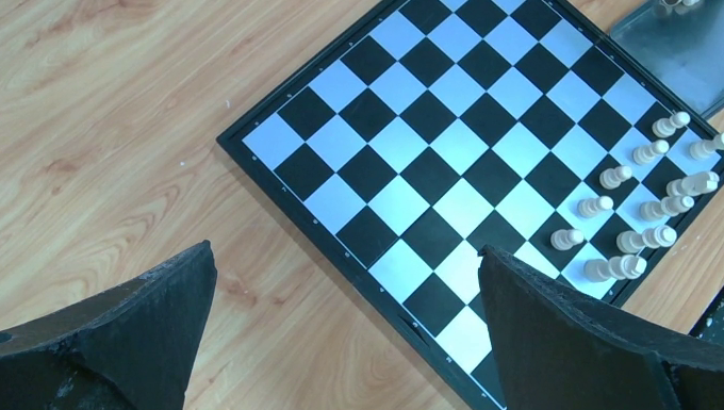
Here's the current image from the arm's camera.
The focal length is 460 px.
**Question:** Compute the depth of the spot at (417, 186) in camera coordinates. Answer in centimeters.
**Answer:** approximately 36.9 cm

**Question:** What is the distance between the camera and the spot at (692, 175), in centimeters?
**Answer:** approximately 39.0 cm

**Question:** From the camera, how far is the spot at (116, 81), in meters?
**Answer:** approximately 0.391 m

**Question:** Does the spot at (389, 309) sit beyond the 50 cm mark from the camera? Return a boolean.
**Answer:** false

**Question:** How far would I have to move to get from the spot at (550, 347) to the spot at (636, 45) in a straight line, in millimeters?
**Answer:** approximately 439 mm

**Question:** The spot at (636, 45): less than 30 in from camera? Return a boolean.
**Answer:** true

